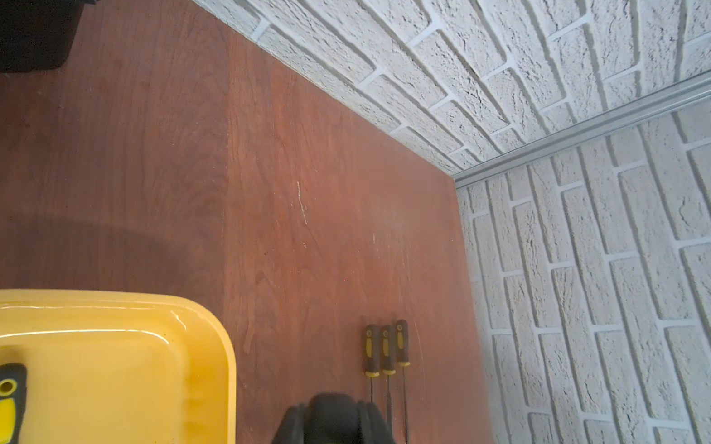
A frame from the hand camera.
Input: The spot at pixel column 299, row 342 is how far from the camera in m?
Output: 0.33m.
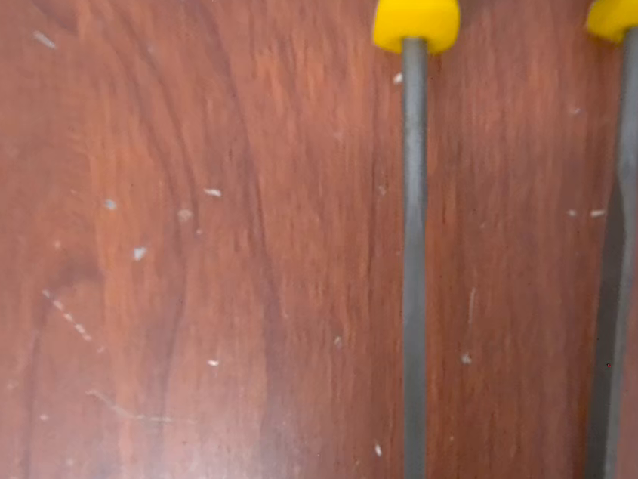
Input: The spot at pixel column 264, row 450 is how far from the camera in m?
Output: 0.10m.
